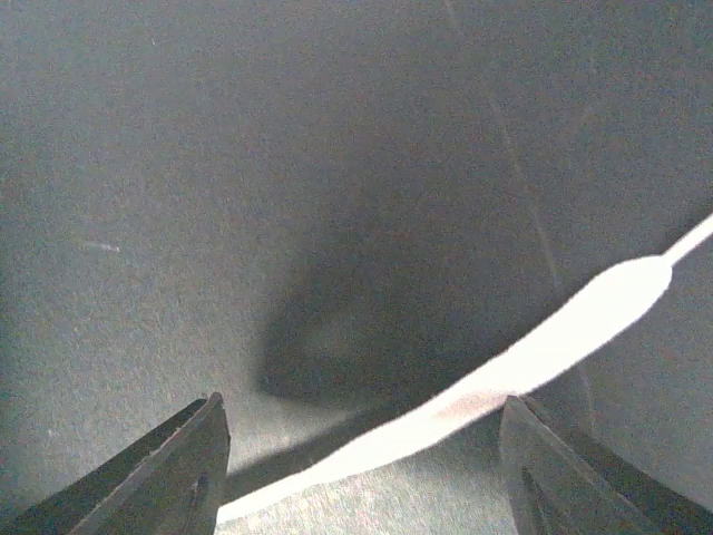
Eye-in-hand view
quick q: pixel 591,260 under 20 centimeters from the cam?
Yes

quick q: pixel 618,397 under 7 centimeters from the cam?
No

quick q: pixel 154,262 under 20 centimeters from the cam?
Yes

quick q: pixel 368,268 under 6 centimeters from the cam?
No

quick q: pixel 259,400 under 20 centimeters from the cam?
Yes

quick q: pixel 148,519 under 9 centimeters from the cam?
Yes

